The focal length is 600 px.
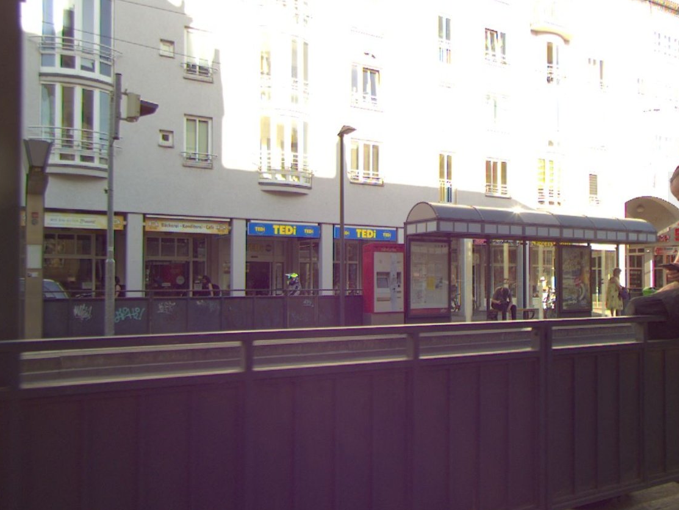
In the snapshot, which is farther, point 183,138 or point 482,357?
point 183,138

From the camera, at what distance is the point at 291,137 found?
2274cm

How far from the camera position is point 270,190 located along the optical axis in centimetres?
2084

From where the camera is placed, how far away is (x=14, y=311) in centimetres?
188

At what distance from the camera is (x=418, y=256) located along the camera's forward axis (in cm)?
1479

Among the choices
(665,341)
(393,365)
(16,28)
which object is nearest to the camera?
(16,28)

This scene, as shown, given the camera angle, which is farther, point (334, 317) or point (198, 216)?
point (198, 216)

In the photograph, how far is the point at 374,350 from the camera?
1165 cm

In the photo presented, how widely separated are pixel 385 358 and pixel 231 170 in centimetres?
1100

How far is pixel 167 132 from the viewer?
19379mm

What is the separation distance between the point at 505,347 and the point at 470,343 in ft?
2.47

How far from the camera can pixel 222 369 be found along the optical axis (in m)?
9.88

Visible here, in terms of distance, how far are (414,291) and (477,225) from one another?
7.21 feet

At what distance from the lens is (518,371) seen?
9.29 meters

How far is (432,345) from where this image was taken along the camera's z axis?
12.4m

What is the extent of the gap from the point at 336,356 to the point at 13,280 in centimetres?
961

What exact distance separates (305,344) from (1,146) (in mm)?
9541

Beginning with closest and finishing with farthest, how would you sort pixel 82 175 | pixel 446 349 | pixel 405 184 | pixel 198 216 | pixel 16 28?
pixel 16 28 < pixel 446 349 < pixel 82 175 < pixel 198 216 < pixel 405 184

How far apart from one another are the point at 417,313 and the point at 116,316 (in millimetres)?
6934

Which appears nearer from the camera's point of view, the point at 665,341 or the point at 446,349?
the point at 665,341

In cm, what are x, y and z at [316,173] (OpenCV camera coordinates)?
(-81, -281, 2173)

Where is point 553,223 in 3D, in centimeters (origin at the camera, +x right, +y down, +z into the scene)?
(551, -78, 1522)

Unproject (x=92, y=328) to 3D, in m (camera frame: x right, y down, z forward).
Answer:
(-4.60, 1.33, 11.45)
